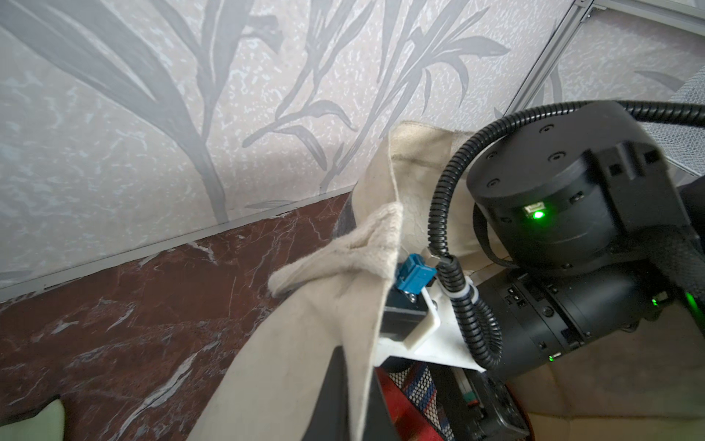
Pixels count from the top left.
> Is it more than 700 millimeters from the camera to the spot at (104, 150)? Answer yes or no.
no
> Compute the depth of the spot at (578, 252) in camera coordinates. Use millimetres.
120
> Which is nearer to us in this shot, the spot at (104, 362) or the spot at (389, 123)?
spot at (104, 362)
> The spot at (150, 216) vs the spot at (124, 15): how much deeper into the scene is the first (millimetres)?
143
> How much distance separates the camera from the spot at (214, 325) (millimetres)?
329
